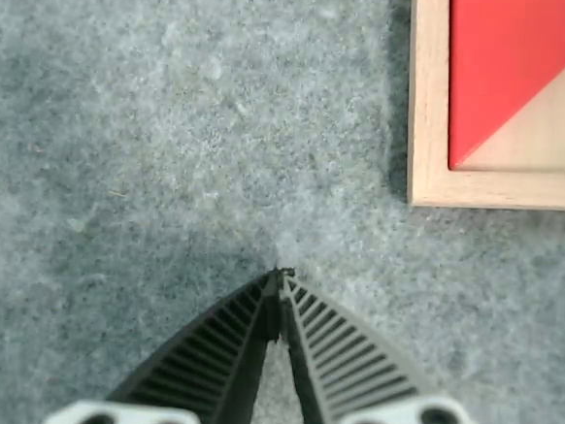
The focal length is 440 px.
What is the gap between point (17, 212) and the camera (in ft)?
0.48

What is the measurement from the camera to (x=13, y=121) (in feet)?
0.50

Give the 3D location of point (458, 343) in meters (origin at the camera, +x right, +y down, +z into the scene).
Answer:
(0.052, 0.039, 0.128)

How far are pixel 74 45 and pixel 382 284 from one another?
0.423 feet

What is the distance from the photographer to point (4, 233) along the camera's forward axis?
0.485ft

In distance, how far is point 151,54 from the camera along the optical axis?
0.486 ft

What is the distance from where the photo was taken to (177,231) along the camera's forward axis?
5.56 inches

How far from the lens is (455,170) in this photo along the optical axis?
127 mm

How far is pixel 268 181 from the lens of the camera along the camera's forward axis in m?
0.14

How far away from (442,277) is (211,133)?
0.09 meters

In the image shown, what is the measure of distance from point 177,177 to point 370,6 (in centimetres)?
8.3

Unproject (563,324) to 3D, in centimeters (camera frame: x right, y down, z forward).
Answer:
(8.2, 3.3, 12.5)

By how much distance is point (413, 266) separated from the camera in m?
0.13

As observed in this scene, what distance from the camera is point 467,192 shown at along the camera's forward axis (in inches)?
4.89

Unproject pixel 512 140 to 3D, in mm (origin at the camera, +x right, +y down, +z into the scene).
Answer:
(69, -21, 131)

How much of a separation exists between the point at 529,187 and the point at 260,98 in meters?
0.09

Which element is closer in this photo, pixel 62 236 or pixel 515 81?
pixel 515 81

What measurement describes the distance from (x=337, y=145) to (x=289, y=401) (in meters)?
0.08

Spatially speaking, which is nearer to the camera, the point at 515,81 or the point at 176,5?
the point at 515,81

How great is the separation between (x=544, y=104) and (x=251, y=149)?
3.53 inches
